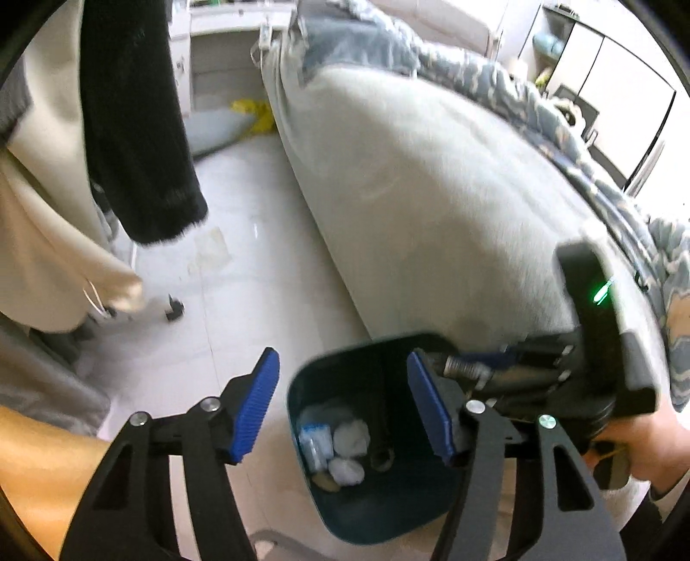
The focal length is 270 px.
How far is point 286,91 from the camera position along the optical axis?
28.79 inches

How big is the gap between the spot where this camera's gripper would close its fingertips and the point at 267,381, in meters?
0.044

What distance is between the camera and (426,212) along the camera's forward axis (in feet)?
1.054

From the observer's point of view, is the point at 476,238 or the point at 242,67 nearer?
the point at 476,238

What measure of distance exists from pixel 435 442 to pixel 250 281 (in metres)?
0.617

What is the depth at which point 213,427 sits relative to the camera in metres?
0.065

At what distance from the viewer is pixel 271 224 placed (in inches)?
29.25

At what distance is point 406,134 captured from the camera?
1.172 ft

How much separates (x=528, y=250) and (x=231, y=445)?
0.979ft

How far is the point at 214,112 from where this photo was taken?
953mm

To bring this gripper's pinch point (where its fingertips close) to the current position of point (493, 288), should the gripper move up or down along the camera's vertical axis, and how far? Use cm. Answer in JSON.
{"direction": "up", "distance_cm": 3.3}

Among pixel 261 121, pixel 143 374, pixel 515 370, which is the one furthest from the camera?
pixel 261 121

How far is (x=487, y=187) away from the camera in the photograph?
0.280 m

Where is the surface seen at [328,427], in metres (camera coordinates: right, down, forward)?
(-0.028, 0.271, 0.455)

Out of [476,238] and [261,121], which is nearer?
[476,238]

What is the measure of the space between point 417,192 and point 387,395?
0.366 m

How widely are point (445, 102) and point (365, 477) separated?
0.857 m

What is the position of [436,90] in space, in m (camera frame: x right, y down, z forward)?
(0.287, -0.599, 0.615)

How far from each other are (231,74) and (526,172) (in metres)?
1.553

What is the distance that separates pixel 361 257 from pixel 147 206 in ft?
1.180

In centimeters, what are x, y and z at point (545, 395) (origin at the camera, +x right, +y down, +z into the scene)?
(11.8, 6.4, 11.1)

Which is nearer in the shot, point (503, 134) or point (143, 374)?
point (143, 374)

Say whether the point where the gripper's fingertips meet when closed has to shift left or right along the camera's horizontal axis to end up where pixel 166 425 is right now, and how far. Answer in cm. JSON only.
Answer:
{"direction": "left", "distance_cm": 5.7}

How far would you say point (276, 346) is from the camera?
55.3 cm

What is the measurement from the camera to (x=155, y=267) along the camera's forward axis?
58.1 centimetres

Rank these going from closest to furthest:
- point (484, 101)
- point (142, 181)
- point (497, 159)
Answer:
point (142, 181) < point (497, 159) < point (484, 101)

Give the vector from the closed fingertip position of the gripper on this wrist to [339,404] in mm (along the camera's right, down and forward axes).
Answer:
(-7, 201, 359)
